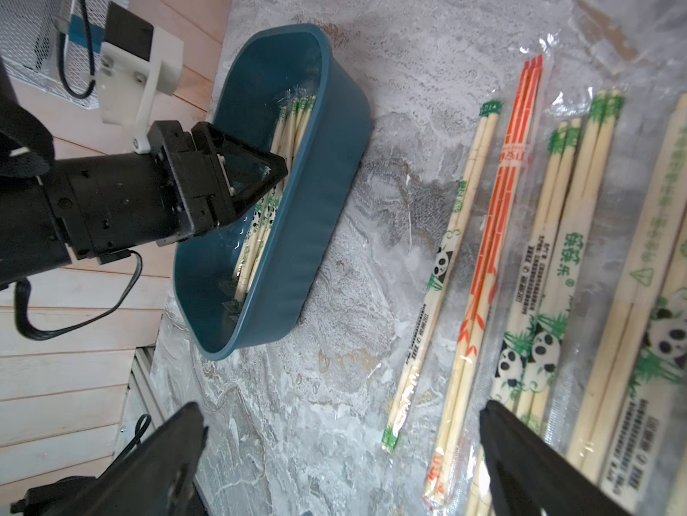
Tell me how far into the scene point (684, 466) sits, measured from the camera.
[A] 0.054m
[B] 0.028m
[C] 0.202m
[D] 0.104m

[D]

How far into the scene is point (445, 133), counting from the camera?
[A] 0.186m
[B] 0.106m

[A]

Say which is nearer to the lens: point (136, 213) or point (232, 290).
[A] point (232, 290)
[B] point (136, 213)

[B]

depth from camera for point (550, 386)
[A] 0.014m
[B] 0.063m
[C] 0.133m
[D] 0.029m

[C]

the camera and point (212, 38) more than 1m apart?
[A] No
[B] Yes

[A]

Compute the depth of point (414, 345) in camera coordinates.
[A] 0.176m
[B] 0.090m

[A]

